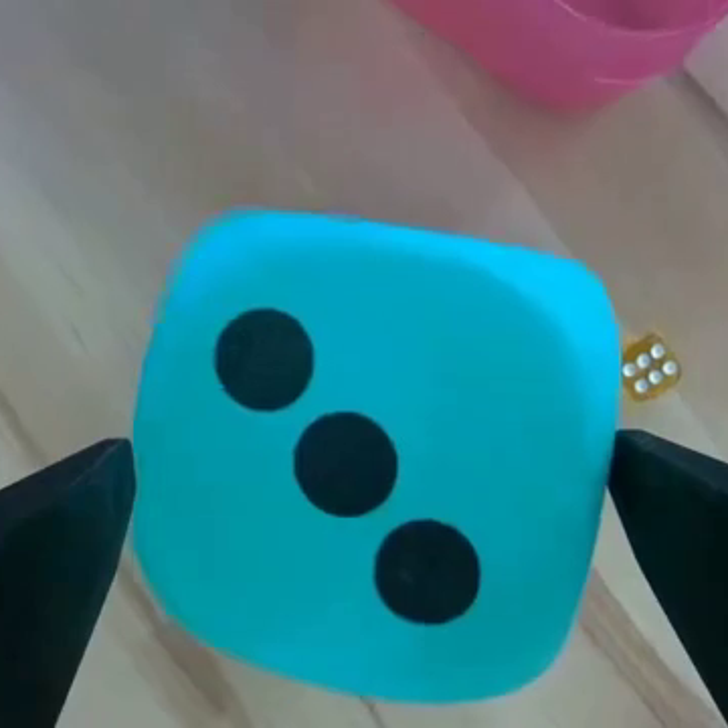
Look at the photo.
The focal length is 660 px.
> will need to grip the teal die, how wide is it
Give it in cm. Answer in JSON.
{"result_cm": 7.6}
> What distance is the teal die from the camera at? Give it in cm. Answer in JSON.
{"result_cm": 10.4}
